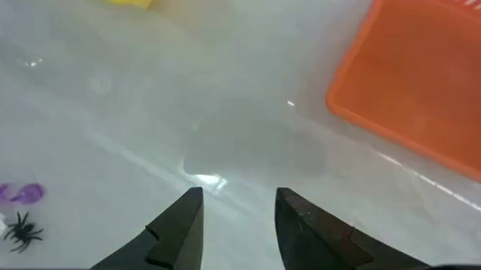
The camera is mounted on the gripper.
(1) Suppose a toy car drives from the tiny black plastic spider at pixel (21, 231) straight to the photo's left side. Does it have to cross the middle of the photo?
Solution: no
(2) Would a small pan to the left move the tiny black plastic spider at pixel (21, 231) closer to the edge of the picture?
Solution: no
(3) To retreat from the orange basket at pixel (428, 85), should a gripper at the image's centre head right or left in the picture?
Solution: left
